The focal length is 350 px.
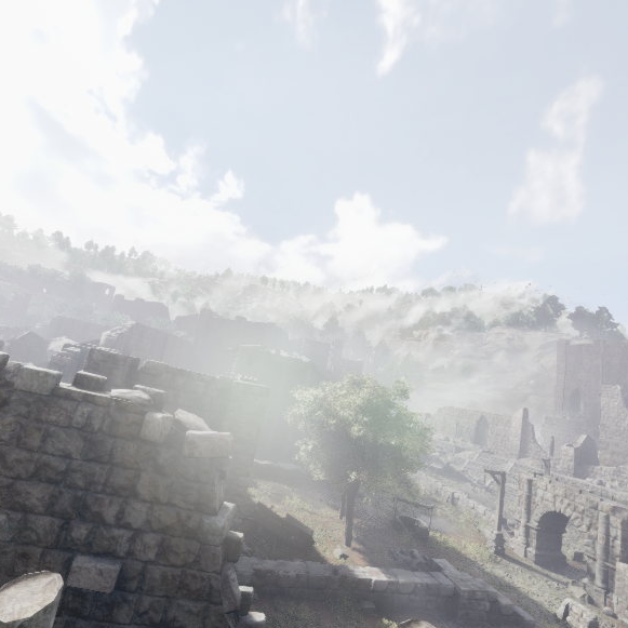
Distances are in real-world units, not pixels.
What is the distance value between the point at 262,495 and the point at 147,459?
1806 cm

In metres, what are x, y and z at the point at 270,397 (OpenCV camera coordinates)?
(-4.04, 7.79, 31.51)

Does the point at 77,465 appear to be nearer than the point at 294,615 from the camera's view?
Yes

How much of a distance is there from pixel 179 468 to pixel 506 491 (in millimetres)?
38893

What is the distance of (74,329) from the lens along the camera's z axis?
46.8 meters

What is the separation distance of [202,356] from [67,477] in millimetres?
43162

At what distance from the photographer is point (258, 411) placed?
11920 mm

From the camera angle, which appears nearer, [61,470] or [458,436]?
[61,470]

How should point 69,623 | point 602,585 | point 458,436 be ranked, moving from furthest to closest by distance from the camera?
point 458,436 → point 602,585 → point 69,623

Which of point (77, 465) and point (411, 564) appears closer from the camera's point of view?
point (77, 465)

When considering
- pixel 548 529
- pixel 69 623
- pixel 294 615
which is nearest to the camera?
pixel 69 623

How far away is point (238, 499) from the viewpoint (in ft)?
37.1

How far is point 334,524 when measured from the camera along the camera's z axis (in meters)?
19.2

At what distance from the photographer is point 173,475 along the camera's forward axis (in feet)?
17.5

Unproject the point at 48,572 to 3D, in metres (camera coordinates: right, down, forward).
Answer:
(-2.43, 2.37, 3.04)

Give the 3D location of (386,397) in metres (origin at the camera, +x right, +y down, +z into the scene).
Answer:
(3.57, 4.23, 17.23)

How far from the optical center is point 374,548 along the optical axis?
17.0 metres

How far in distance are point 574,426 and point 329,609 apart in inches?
2181

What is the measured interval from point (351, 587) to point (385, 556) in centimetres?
559

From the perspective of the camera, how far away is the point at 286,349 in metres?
47.2

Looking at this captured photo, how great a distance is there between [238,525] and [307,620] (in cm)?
346

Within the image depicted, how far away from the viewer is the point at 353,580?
39.9 feet

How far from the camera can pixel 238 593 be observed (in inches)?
211
